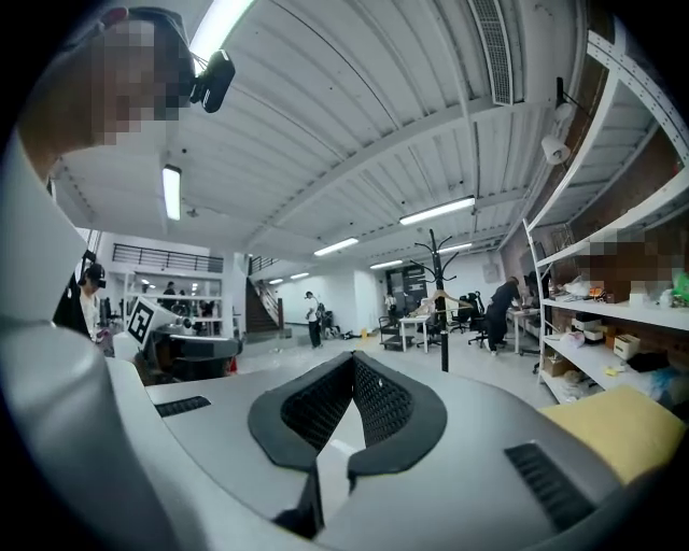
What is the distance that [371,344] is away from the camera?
4.330 metres

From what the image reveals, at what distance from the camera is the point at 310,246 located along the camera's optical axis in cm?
464.9

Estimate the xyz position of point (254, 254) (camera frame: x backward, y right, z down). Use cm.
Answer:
(-396.3, -256.4, -52.9)

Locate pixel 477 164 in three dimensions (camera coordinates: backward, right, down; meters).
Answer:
(-1.641, 1.762, -1.529)

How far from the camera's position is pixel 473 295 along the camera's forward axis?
3375mm

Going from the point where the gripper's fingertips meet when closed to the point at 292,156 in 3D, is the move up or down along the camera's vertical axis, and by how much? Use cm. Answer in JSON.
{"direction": "up", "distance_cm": 144.3}

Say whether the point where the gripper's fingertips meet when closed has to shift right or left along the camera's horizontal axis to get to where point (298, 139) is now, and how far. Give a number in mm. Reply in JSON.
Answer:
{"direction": "left", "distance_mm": 540}

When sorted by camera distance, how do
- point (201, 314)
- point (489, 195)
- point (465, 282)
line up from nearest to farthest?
point (489, 195)
point (201, 314)
point (465, 282)

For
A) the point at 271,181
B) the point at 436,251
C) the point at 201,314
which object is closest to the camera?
the point at 436,251

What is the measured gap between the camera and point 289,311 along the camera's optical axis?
6568 millimetres

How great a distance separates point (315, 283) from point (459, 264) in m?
5.358

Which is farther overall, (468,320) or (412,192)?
(468,320)

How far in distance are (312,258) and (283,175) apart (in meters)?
3.393

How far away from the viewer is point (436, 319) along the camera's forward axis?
11.212 ft

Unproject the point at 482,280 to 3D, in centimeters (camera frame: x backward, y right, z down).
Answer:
(-472.2, 460.5, 21.3)

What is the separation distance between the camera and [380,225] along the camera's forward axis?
3591 millimetres

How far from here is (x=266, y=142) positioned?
1350 mm

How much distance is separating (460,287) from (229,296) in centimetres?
700.5

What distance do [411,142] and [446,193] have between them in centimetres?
150.9

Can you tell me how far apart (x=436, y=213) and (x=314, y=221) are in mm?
2290

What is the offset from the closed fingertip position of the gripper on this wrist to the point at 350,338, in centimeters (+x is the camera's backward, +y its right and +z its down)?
(-522.5, 1.2, 215.0)

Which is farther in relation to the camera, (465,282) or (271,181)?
(465,282)

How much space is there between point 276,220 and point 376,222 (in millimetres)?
2046

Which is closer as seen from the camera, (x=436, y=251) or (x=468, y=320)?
(x=436, y=251)

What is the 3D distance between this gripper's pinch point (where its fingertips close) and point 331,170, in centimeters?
226.0

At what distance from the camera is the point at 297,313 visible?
20.867 feet

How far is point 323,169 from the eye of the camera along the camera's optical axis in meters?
1.874
